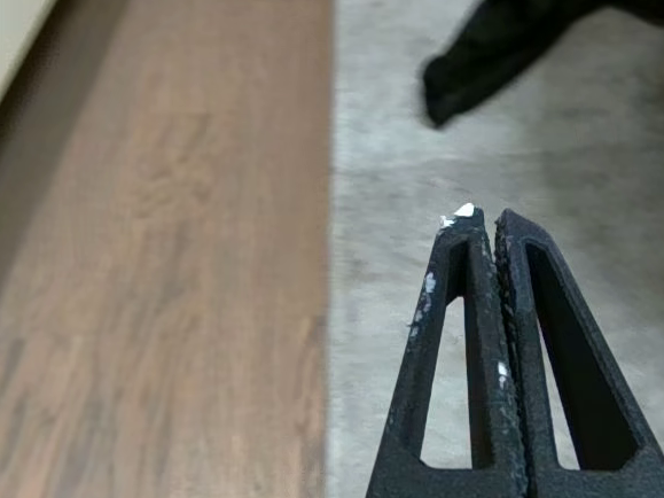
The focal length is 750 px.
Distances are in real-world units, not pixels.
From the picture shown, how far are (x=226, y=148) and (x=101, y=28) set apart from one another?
408 millimetres

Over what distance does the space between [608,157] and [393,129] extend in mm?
303

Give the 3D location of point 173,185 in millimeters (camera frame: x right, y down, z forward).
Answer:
(-219, -87, 1086)

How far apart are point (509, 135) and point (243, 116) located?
39.6 cm

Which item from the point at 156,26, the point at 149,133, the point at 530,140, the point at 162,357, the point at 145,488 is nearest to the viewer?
the point at 145,488

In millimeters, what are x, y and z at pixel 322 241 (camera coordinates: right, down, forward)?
(-13, -9, 978)

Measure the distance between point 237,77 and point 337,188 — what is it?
0.307 metres

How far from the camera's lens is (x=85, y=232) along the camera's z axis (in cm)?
105.3

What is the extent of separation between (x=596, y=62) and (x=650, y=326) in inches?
18.69

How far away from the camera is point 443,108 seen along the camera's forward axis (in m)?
1.058

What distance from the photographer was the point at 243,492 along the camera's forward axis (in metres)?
0.785

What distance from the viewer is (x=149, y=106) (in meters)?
1.202

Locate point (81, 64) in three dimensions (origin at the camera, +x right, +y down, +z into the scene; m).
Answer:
(-0.405, -0.298, 1.295)

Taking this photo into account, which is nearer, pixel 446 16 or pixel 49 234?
pixel 49 234

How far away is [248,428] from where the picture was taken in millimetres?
830

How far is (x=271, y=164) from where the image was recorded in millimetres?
1080

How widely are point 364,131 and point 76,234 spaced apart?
0.414 meters

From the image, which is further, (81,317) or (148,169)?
(148,169)

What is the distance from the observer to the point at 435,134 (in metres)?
1.065

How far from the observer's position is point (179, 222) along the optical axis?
103.9 centimetres

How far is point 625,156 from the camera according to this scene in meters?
0.982

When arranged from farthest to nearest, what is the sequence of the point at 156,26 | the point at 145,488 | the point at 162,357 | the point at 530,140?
the point at 156,26
the point at 530,140
the point at 162,357
the point at 145,488

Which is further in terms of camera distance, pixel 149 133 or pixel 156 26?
pixel 156 26
